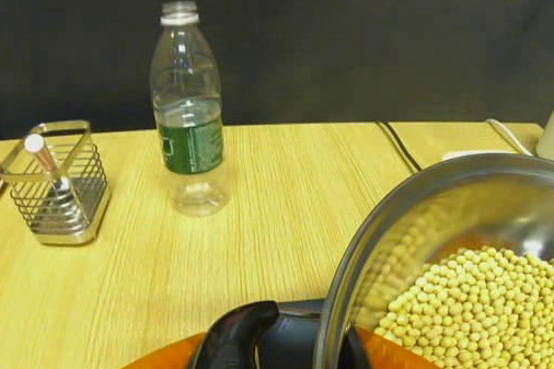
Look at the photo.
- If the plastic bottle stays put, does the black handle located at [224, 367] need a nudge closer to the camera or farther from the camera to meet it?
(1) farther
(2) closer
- 1
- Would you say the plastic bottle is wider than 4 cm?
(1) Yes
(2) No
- 1
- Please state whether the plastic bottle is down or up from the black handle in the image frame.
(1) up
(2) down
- 1
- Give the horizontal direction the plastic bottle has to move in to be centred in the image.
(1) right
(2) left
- 1
